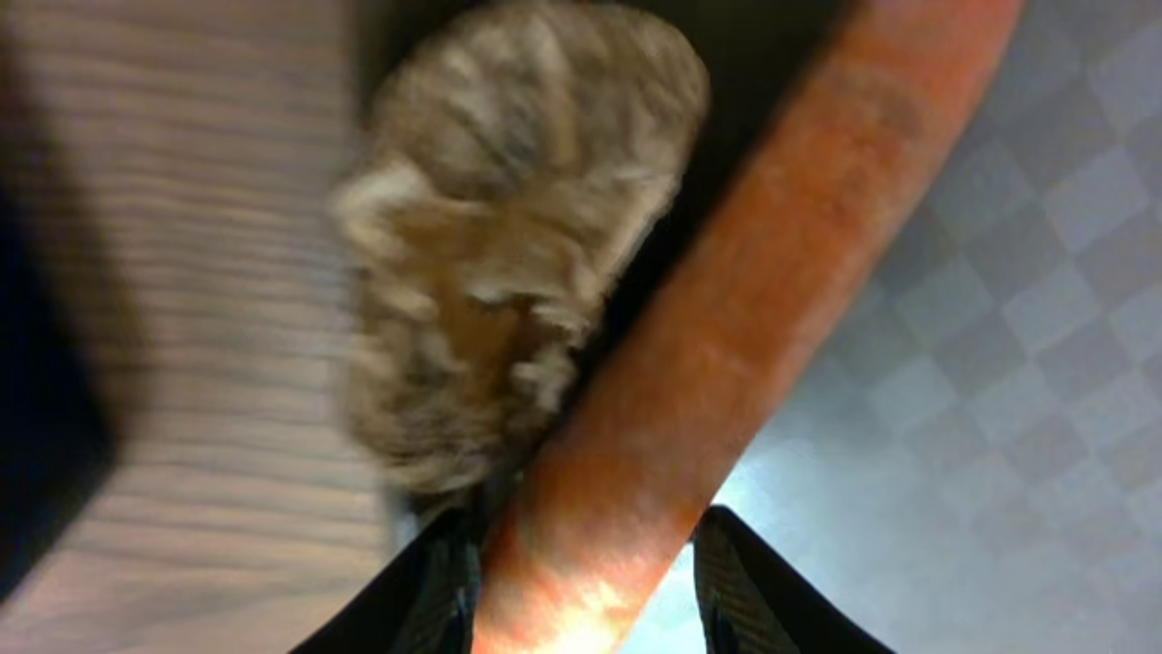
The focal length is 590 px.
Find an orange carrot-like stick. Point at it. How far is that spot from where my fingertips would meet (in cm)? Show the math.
Where the fingertips would meet: pixel (579, 537), depth ~ 9.5 cm
Orange carrot-like stick: pixel (687, 389), depth ~ 7.9 cm
Forward = object depth - fingertip depth = 7.9 - 9.5 = -1.6 cm
Right of the fingertips ~ 1.5 cm
Down from the fingertips ~ -2.6 cm
Straight-line distance = sqrt(forward**2 + right**2 + down**2) = sqrt((-1.6)**2 + 1.5**2 + (-2.6)**2) = 3.4 cm
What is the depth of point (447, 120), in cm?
6.5
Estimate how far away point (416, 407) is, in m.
0.071
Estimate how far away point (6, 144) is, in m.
0.092
